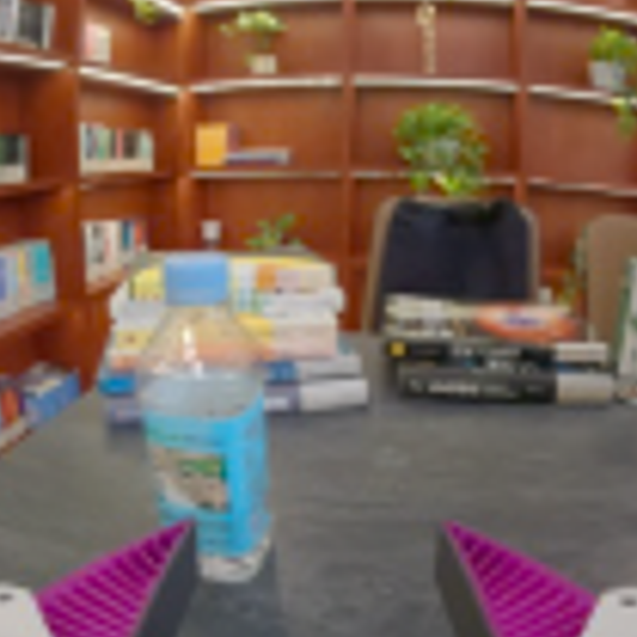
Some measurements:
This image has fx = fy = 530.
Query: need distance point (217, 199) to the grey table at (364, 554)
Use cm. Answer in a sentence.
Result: A string stretched from point (217, 199) to the grey table at (364, 554) would measure 253.2 centimeters.
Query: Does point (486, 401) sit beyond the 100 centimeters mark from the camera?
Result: no
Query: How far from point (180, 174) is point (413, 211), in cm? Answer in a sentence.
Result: distance from point (413, 211) to point (180, 174) is roughly 174.1 centimeters
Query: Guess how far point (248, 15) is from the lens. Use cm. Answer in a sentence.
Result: The distance between the lens and point (248, 15) is 222.3 centimeters.
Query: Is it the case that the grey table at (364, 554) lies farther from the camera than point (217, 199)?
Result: no
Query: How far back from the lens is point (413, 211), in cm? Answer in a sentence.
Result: Point (413, 211) has a depth from the camera of 109.2 centimeters.
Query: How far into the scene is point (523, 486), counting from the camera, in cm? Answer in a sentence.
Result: Measured from the camera, point (523, 486) is 37.3 centimeters away.
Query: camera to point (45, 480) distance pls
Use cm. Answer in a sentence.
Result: The estimated depth of point (45, 480) from the camera is 37.6 centimeters.
